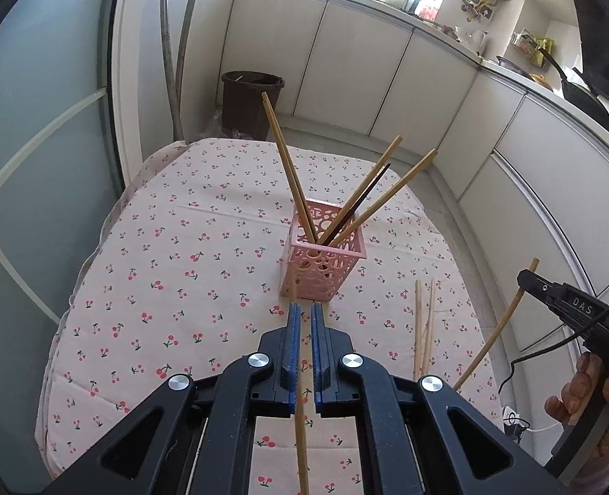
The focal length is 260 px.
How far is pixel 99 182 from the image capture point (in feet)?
0.977

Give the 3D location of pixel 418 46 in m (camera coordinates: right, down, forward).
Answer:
(0.518, -0.920, 0.805)

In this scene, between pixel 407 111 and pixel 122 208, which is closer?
pixel 122 208

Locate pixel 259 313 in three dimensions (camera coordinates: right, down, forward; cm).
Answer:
(-5.3, 7.8, 29.0)

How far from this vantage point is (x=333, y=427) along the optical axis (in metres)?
0.220

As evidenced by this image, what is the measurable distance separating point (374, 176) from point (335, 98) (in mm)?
1006

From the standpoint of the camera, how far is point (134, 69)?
10.23 inches

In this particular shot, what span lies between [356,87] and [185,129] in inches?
30.85

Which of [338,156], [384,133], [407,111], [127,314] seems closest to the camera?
[127,314]

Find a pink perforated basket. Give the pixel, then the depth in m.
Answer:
[323,269], 0.270 m

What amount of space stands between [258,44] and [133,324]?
1167 mm

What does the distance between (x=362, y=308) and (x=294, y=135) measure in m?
1.069

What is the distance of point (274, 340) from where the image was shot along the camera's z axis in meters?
0.092

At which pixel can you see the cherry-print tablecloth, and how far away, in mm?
[183, 246], 320 mm

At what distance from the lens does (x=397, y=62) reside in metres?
0.885

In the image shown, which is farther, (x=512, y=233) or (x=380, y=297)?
(x=512, y=233)

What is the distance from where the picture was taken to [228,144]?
516mm

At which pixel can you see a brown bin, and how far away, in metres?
(252,98), 0.821 metres

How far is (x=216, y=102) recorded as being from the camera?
1.045m

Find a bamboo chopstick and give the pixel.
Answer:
(301,434)

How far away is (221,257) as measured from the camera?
326 mm
